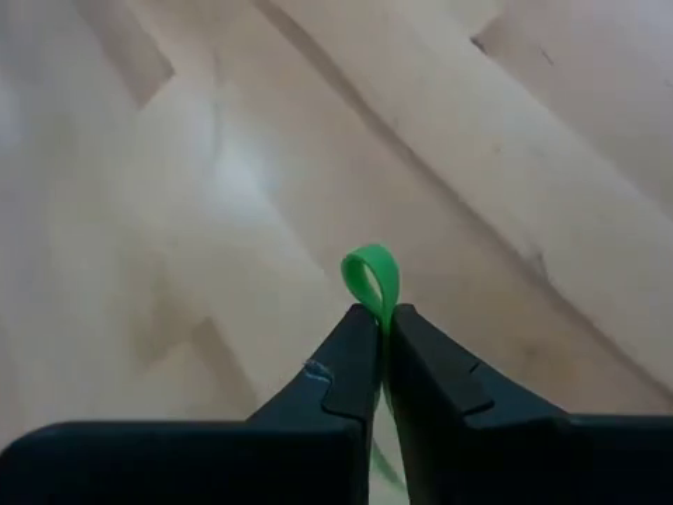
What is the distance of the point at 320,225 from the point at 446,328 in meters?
0.055

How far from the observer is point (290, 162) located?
169 mm

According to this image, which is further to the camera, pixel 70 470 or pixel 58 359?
pixel 58 359

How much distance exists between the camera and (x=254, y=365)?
0.160 m

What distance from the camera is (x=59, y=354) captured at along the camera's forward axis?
193 mm

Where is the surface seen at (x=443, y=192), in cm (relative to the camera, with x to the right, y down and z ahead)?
(3.5, -1.9, 14.7)

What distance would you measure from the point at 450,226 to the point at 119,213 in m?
0.138

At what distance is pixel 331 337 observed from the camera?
0.281 feet

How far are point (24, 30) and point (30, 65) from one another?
0.023 metres

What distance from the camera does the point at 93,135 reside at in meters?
0.208

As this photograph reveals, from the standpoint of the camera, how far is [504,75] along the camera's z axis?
0.147 meters

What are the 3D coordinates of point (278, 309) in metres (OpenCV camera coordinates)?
(-0.020, 0.020, 0.161)

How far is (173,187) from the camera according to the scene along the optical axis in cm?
18.6

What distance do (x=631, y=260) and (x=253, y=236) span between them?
0.399 feet

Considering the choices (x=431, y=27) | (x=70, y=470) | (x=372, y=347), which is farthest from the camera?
(x=431, y=27)

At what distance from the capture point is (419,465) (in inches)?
3.09

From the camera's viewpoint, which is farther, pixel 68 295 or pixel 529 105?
pixel 68 295
